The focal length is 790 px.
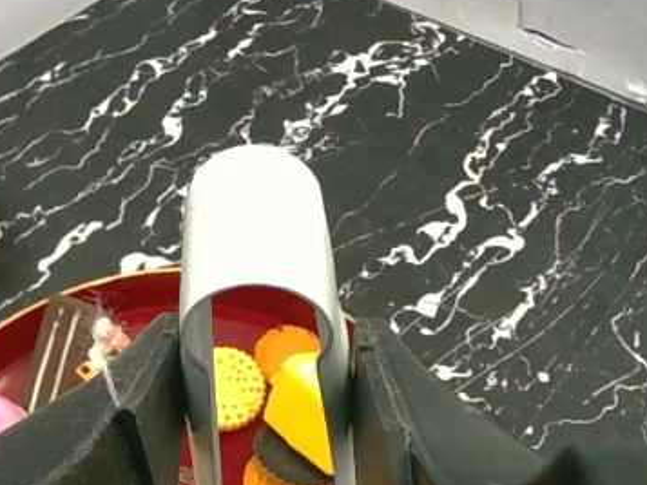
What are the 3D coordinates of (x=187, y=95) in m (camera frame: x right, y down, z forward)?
(-0.108, -0.116, 0.618)

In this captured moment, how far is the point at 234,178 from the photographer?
11.3 cm

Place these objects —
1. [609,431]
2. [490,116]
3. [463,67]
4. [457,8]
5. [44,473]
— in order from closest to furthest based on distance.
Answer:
[44,473] < [609,431] < [490,116] < [463,67] < [457,8]

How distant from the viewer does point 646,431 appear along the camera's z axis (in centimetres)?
43.0

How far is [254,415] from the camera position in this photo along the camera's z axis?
0.42m

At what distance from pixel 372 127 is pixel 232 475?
0.29 meters

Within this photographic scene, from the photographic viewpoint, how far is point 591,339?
468 mm

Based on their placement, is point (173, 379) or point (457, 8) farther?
point (457, 8)

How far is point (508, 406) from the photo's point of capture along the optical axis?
0.44 meters

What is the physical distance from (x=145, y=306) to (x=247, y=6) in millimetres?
333

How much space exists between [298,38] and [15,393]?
37.3 centimetres

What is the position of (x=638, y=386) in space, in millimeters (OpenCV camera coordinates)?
(179, 82, 447)

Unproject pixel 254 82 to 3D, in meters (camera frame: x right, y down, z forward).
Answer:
(-0.056, -0.128, 0.629)

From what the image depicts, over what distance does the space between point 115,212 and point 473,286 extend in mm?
246

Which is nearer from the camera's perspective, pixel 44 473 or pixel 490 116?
pixel 44 473

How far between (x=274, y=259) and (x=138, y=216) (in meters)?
0.45

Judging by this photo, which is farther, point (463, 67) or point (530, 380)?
point (463, 67)

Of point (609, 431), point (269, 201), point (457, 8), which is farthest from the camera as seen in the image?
point (457, 8)

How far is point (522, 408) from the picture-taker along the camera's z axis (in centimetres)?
43.9

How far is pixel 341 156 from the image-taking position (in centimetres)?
57.2

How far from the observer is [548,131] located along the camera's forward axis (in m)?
0.59

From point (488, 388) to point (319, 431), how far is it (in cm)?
11.7

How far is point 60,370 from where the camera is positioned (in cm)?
42.6
